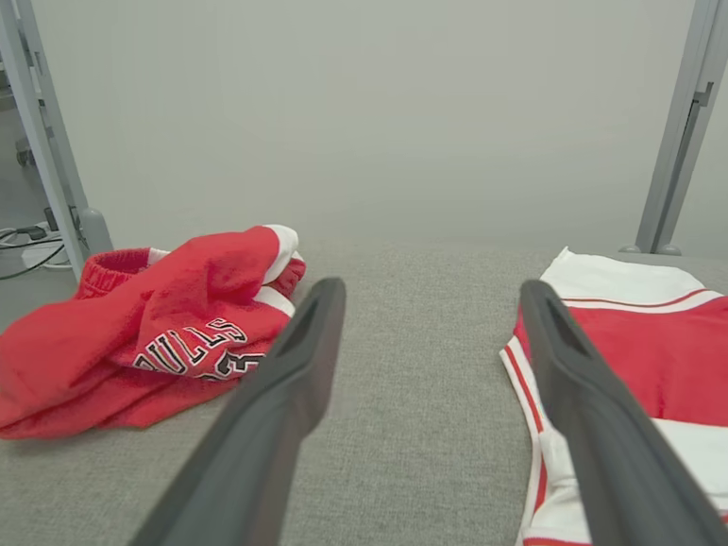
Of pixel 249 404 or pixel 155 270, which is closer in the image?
pixel 249 404

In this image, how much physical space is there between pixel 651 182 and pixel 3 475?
0.779m

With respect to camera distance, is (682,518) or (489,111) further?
(489,111)

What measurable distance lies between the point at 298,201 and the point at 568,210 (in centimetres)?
45.4

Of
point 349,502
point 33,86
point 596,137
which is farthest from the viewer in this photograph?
point 33,86

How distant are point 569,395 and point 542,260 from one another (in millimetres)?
376

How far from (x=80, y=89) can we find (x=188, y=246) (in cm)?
67.4

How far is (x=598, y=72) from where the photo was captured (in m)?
0.599

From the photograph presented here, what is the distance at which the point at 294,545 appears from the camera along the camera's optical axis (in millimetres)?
209

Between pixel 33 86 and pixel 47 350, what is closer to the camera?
pixel 47 350

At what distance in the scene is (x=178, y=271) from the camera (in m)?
0.285

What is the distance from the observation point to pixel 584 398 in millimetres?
69

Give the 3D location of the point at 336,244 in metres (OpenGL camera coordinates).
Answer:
(-0.026, 0.029, -0.475)

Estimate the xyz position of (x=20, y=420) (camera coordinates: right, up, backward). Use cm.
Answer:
(-17.4, -7.5, -26.3)

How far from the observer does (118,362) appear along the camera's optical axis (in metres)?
0.270

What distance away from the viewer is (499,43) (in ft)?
2.025

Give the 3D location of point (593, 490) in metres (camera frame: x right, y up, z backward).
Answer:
(0.033, -0.032, -0.062)

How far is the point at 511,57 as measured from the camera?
0.621m

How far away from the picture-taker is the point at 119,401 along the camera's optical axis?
0.898 feet

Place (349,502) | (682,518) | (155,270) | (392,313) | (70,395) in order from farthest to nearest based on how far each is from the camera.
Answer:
(392,313), (155,270), (70,395), (349,502), (682,518)

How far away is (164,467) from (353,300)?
0.555 feet

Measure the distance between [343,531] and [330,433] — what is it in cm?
5.6

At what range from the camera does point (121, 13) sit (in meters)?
0.731
